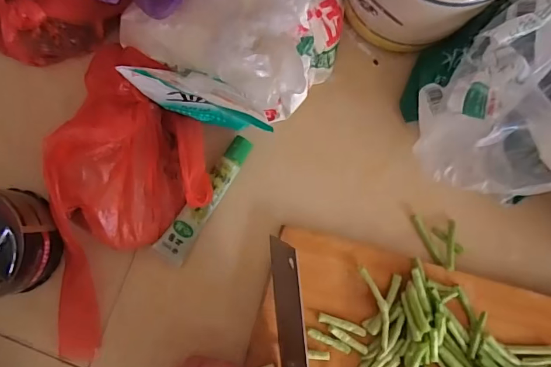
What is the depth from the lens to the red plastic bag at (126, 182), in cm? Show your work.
Edges: (118, 44), (72, 359)
Physical size across the line of sight ≈ 29.5 cm
Size in pixels = √((118 − 72)² + (359 − 44)²) = 318 px
Focal length ≈ 440 px
Distance = focal length × physical size / size in pixels = 440 × 29.5 / 318 = 40.8 cm
